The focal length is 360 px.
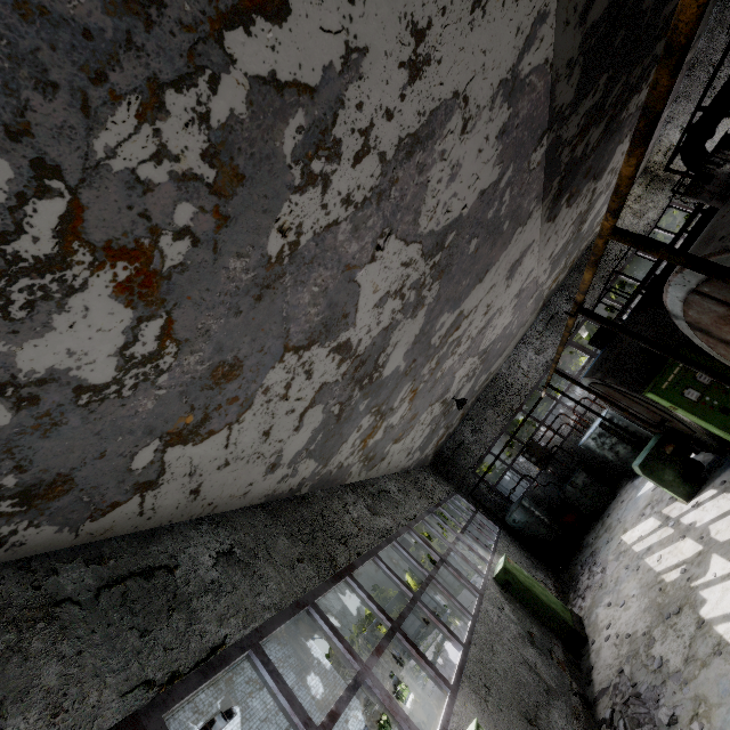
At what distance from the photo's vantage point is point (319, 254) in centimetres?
435

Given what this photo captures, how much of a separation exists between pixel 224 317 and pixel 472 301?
7.27 metres

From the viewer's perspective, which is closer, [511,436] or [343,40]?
[343,40]

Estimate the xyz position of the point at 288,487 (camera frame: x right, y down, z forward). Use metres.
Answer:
(-1.55, 2.47, 7.37)

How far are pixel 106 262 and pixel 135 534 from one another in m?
3.59

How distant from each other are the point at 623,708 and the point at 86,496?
8.98m

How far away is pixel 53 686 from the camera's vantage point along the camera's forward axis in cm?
291

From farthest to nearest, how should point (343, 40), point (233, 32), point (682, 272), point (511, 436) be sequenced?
point (511, 436)
point (682, 272)
point (343, 40)
point (233, 32)

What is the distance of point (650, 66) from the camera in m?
9.77

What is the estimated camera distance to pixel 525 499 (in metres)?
16.3

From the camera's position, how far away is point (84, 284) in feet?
8.82

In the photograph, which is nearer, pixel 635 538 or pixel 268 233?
pixel 268 233

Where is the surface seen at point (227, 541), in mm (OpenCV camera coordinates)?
(-2059, 2640, 5469)

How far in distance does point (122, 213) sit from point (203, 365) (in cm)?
173

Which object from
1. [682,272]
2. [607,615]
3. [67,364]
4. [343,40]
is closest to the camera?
[67,364]

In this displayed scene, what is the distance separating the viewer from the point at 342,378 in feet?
21.4

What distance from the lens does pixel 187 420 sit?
13.9 feet

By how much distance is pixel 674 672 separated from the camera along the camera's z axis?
6.19 m

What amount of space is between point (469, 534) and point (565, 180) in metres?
11.7

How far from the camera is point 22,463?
10.1 ft

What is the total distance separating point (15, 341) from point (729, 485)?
1264 cm

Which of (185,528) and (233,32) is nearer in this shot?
(233,32)

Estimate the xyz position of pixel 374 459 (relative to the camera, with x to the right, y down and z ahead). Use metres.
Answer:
(0.29, 2.80, 10.87)
